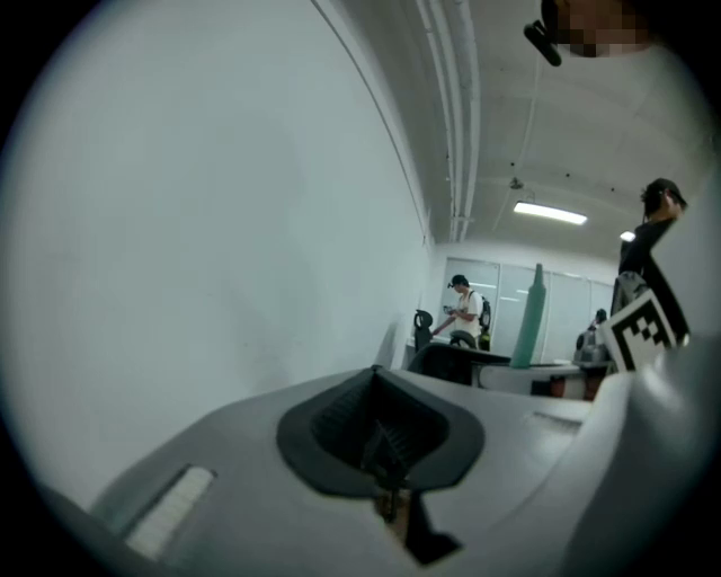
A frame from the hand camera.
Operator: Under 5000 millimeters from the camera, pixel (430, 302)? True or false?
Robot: True
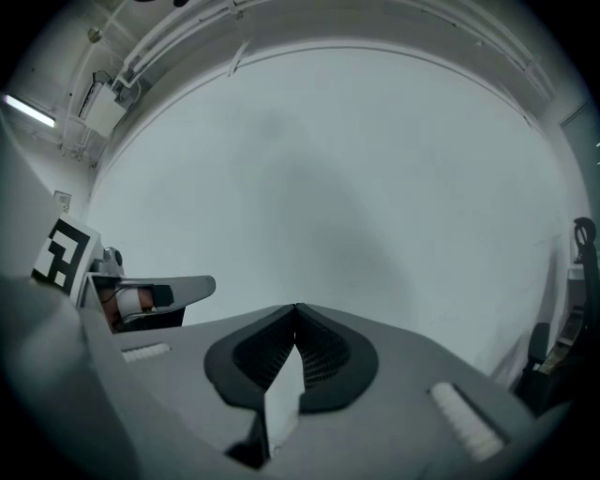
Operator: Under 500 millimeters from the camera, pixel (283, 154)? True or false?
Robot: True
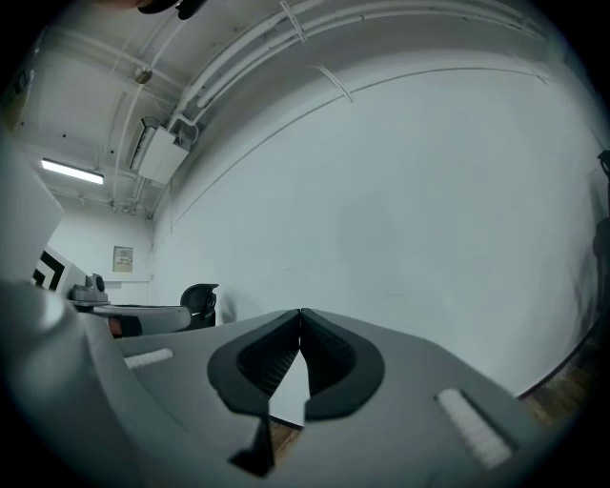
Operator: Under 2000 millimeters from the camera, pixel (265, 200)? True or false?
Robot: True
